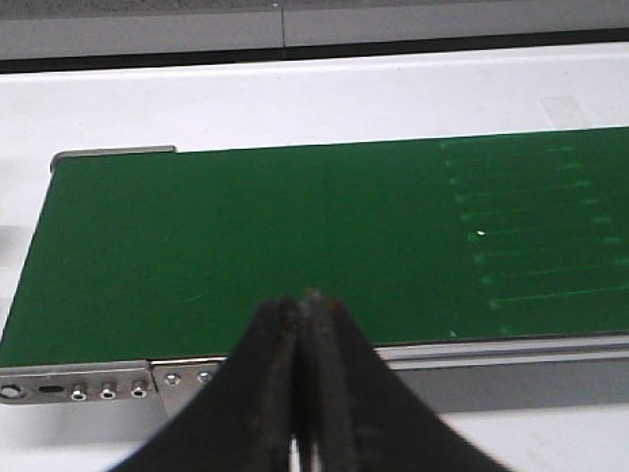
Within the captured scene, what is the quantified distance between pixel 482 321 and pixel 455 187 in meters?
0.094

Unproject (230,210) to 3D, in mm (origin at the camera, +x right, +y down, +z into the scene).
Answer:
(-49, -15, 388)

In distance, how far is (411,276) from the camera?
35.3cm

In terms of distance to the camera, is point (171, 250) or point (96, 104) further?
point (96, 104)

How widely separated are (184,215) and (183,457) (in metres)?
0.323

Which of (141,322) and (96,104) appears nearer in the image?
(141,322)

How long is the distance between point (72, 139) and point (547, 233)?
37.0 centimetres

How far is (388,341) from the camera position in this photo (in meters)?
0.328

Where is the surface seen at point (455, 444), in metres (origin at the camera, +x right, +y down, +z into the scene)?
(0.015, 0.022, 0.074)

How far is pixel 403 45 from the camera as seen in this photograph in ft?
1.982

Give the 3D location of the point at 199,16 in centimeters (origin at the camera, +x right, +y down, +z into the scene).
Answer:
(-10.0, -19.1, 56.5)

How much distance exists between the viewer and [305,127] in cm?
53.9

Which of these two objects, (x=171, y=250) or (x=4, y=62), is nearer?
(x=171, y=250)

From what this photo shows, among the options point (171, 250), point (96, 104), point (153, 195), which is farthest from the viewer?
point (96, 104)

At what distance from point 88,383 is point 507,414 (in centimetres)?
22.3

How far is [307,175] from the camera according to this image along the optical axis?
15.97 inches

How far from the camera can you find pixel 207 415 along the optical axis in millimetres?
79

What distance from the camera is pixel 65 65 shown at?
59.6 centimetres

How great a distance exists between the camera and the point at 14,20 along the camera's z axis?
55.7cm

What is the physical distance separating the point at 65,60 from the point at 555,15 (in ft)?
1.456

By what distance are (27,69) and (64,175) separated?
24.4cm

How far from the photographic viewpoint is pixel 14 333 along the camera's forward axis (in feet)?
1.096

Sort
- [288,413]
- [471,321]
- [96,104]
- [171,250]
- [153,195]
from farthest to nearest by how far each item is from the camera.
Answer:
[96,104] > [153,195] > [171,250] > [471,321] > [288,413]
